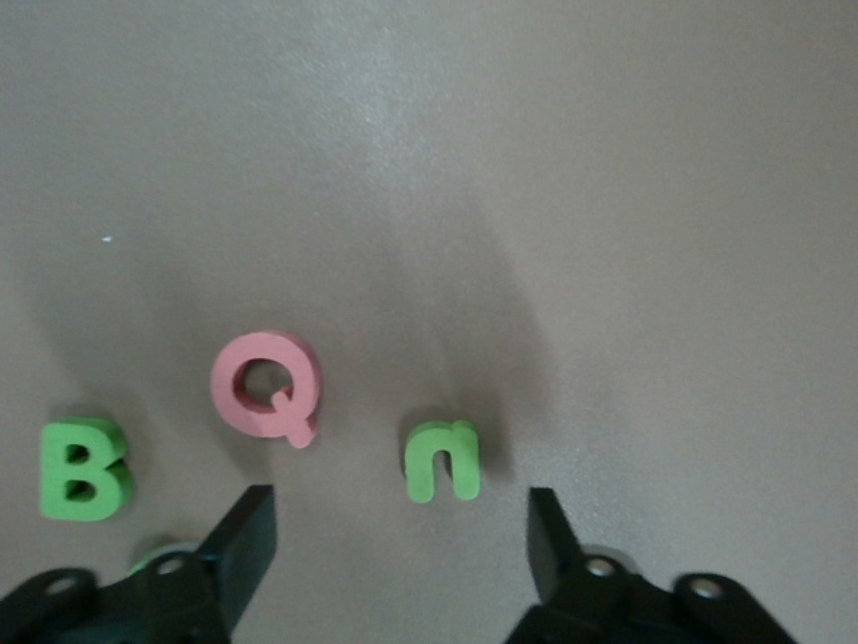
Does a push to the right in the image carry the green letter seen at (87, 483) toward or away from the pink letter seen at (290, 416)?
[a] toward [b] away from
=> a
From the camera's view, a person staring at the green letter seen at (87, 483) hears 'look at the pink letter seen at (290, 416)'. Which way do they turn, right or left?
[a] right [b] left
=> a
